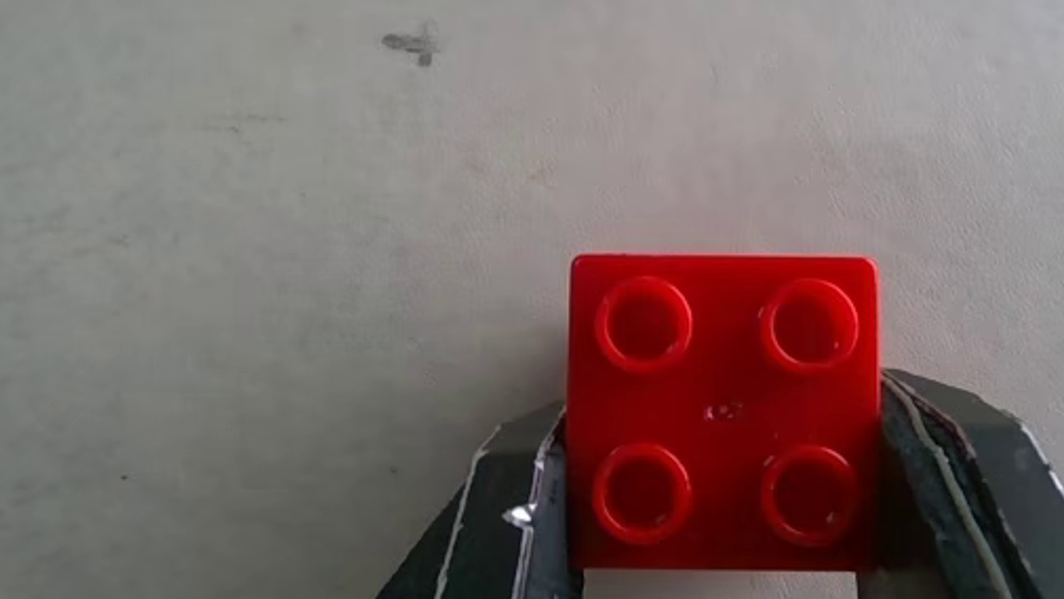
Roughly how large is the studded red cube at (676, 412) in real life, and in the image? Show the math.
True size ≈ 3.1 cm
Opposite edges: (567, 412), (879, 412)
Size in the image = 879 − 567 = 312 px
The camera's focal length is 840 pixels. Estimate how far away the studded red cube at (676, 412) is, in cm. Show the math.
Depth = focal length × true size / size in the image = 840 × 3.1 / 312 = 8.3 cm
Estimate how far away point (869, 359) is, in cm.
8.3
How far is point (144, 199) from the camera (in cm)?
12.2
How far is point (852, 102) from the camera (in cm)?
12.6
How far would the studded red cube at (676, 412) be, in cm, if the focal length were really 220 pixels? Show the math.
Depth = focal length × true size / size in the image = 220 × 3.1 / 312 = 2.2 cm
